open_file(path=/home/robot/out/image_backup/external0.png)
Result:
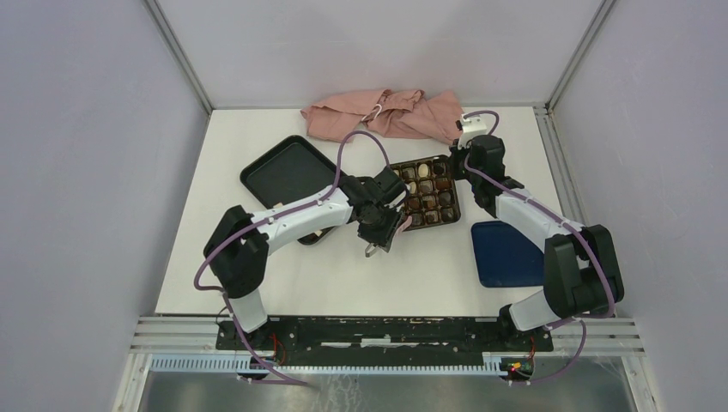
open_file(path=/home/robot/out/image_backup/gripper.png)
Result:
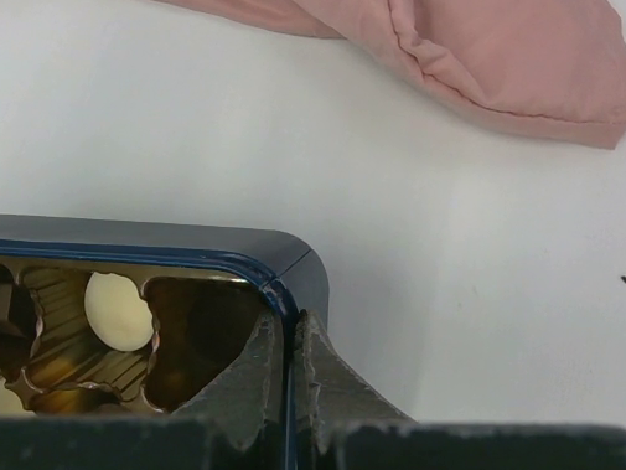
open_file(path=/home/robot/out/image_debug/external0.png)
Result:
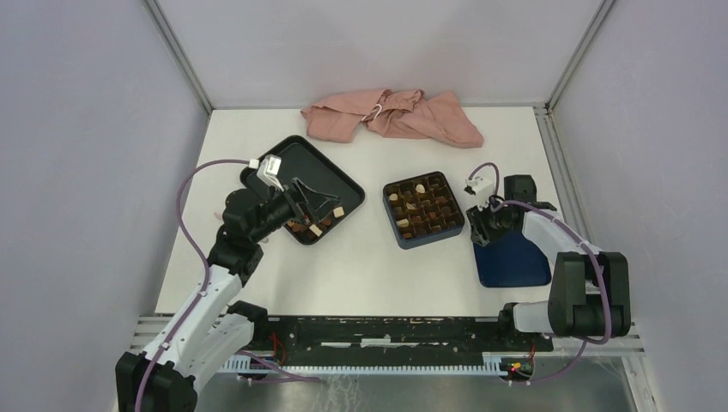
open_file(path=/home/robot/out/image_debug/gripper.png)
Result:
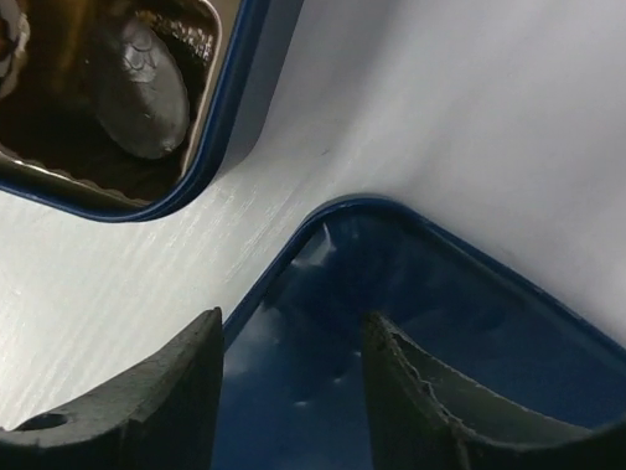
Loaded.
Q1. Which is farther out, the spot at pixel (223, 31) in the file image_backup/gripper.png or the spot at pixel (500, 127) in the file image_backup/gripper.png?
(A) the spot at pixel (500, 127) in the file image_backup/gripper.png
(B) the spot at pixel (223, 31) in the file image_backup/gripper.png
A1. B

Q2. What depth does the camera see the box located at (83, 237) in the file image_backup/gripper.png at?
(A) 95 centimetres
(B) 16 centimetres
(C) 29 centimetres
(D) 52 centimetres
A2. B

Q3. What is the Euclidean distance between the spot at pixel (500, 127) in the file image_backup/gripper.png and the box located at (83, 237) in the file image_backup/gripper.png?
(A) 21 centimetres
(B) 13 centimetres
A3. A

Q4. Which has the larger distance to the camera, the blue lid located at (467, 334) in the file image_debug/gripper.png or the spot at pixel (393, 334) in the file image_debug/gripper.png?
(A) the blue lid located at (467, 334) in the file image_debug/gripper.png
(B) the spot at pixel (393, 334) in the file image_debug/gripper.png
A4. A

